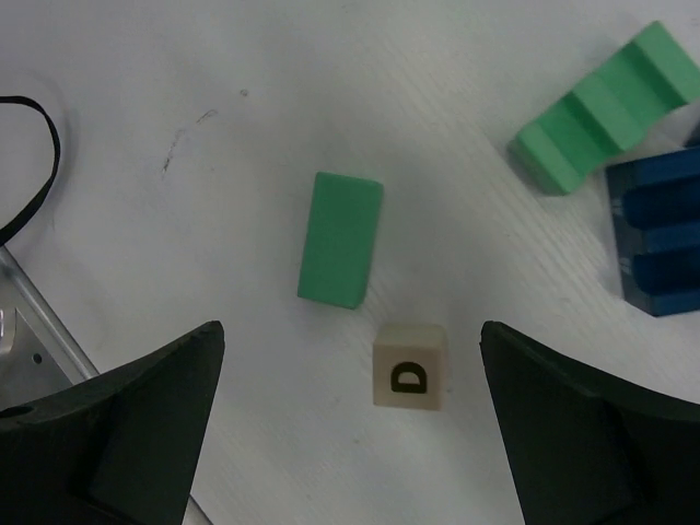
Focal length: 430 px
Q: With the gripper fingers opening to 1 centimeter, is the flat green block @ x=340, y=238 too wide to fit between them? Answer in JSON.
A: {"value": true}
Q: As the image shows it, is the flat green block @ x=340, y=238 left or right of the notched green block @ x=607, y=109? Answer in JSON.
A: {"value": "left"}
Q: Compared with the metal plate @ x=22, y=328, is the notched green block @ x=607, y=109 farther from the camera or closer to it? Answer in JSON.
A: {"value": "closer"}
